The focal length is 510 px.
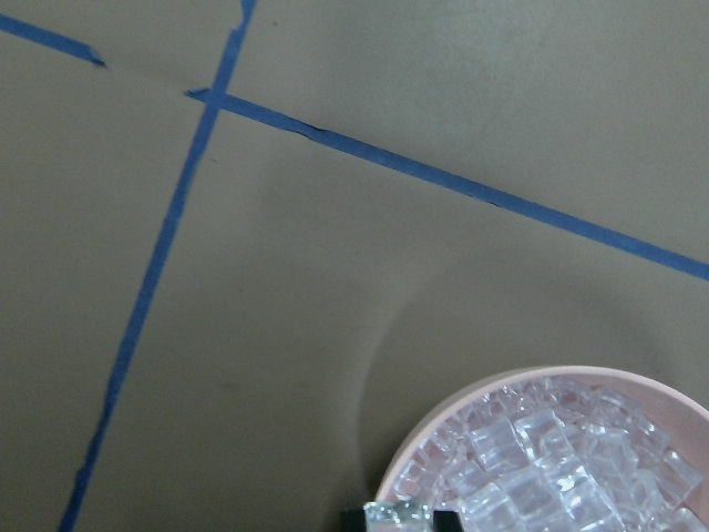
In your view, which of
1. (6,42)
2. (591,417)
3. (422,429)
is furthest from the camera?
(6,42)

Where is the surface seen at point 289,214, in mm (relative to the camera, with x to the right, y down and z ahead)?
(-43, -32, 332)

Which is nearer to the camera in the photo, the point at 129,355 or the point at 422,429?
the point at 422,429

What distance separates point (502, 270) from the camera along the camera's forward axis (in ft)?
1.09

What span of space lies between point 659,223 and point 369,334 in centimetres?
20.2

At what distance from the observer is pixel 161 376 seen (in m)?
0.33

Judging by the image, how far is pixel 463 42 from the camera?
33.2 centimetres

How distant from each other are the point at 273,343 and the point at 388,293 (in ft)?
0.27

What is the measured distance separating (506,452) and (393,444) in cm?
8.1

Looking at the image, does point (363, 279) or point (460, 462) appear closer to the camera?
point (460, 462)

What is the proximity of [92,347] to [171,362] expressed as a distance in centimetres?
5.2

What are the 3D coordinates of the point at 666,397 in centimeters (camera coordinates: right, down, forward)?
(14.8, 6.4, 24.4)

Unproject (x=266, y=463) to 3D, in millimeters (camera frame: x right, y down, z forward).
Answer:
(-58, 130, 333)

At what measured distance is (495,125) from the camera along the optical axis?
332 millimetres

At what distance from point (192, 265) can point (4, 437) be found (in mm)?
166

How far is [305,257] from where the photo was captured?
0.33 m

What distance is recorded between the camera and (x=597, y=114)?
333mm

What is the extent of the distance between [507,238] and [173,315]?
0.22 m

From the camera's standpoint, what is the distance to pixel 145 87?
1.084ft

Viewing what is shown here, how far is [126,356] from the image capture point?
0.33m

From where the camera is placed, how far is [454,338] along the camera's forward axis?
33.3 centimetres

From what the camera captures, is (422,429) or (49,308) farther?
(49,308)

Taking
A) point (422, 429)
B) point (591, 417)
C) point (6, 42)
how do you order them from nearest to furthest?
1. point (422, 429)
2. point (591, 417)
3. point (6, 42)
